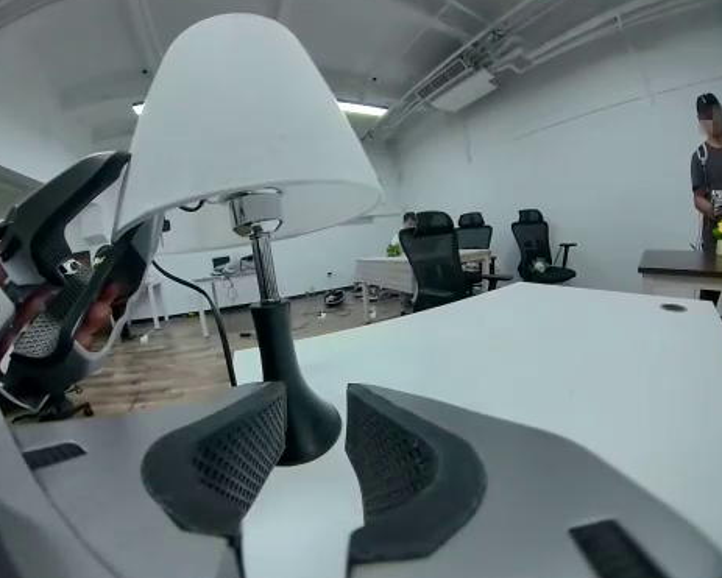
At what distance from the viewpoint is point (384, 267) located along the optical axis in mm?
2227

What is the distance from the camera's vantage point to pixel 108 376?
1.433 m

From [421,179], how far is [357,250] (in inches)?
72.47

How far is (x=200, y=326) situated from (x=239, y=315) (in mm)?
634

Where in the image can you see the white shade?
(242, 112)

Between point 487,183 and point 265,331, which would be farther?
point 487,183

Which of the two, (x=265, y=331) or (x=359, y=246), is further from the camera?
(x=359, y=246)

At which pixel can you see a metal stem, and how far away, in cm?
(262, 260), 18.0 cm

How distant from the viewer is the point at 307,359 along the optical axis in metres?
0.403

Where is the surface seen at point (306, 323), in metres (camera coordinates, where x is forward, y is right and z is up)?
(2.957, -0.689, -0.447)

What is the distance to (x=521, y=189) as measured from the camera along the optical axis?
269.7 centimetres

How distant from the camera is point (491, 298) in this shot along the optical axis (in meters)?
0.674

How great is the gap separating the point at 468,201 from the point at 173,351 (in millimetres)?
4529

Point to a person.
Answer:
(719, 192)

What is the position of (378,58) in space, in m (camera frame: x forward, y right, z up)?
(2.380, 0.371, 3.063)

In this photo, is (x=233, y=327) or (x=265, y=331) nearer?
(x=265, y=331)

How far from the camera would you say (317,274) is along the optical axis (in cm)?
441.8

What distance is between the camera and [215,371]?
1796 mm

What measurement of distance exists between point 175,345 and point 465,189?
4655mm

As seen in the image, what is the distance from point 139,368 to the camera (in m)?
1.690
